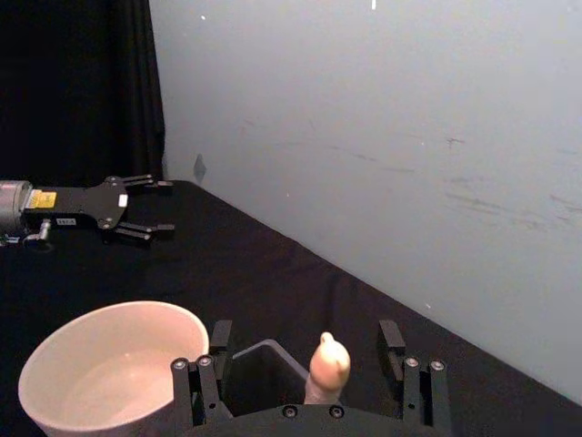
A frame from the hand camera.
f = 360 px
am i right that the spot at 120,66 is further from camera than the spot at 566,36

yes

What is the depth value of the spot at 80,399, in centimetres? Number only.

28.9

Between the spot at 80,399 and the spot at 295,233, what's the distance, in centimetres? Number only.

40.9

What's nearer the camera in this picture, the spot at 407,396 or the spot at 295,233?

spot at 407,396

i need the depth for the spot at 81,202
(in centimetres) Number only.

38.6

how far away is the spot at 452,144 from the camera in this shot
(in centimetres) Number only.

38.8

